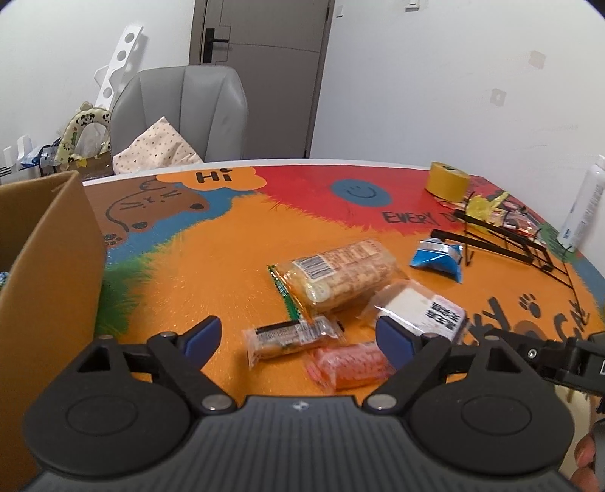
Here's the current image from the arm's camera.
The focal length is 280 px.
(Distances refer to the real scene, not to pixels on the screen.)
Query: How far is pixel x=92, y=196 away from pixel x=441, y=119? Roughly is fine.
Result: 106 cm
Query: Looking at this photo, what's the depth of the desk at x=227, y=265? Roughly is fine.
Result: 25 cm
Query: How far is the desk at x=227, y=265 to pixel x=83, y=357? Roughly is fine.
Result: 18 cm
Query: How far into the scene is pixel x=92, y=196, counting from the camera? Roughly is fine.
Result: 31 cm
